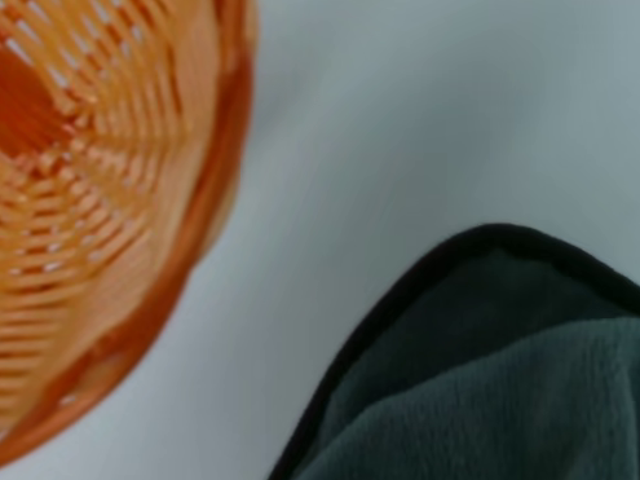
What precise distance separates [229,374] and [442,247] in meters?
0.081

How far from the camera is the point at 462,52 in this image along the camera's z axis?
0.269 metres

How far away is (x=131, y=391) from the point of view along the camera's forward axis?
264 millimetres

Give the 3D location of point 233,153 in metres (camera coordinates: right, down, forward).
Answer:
(-0.029, -0.029, 0.267)

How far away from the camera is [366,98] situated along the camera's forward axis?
0.880 feet

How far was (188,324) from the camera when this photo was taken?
0.265 meters

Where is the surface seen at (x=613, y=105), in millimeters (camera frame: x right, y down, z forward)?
(97, -45, 267)

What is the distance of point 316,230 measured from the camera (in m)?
0.266

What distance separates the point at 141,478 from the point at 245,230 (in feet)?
0.283

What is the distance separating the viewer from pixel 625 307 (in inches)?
10.14

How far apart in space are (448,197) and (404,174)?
0.054ft

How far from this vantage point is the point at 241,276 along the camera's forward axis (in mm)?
266

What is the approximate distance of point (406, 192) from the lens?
0.874 ft

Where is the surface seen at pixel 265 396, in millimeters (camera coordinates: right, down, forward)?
(-18, 51, 263)

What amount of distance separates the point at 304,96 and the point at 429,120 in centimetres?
4.3

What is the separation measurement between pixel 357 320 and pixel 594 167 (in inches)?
3.63

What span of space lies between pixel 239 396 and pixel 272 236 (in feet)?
0.175

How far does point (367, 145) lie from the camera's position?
0.267 meters
